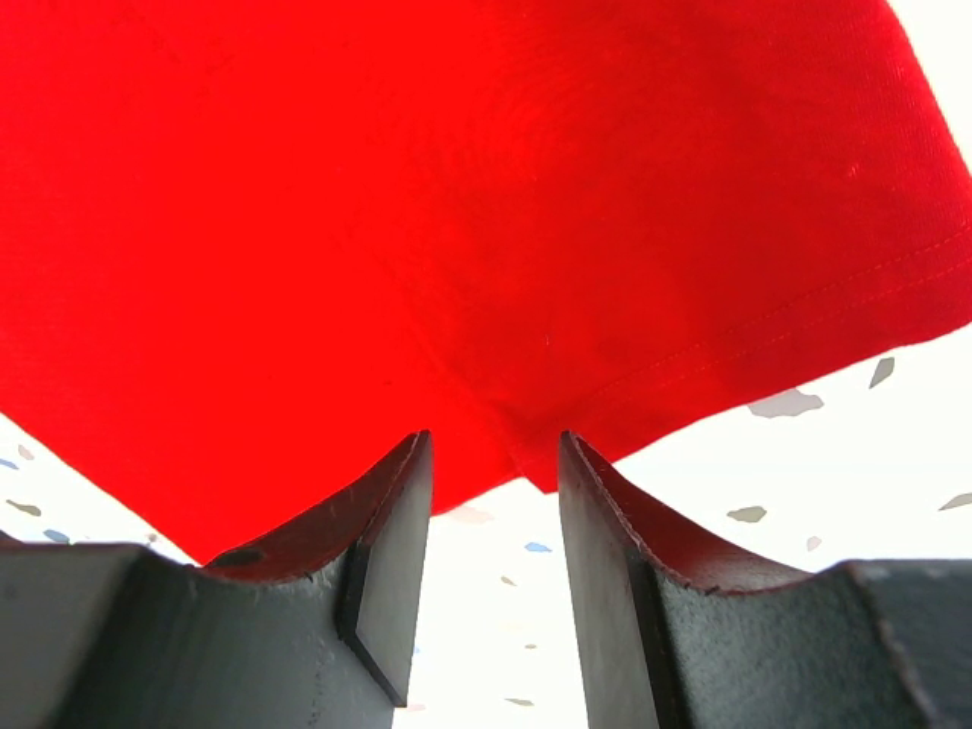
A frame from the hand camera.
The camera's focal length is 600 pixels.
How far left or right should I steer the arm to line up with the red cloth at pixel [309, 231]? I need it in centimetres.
left by 5.2
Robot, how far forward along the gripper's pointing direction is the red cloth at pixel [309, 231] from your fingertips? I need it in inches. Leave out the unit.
2.3
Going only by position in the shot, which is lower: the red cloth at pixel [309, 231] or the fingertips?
the fingertips
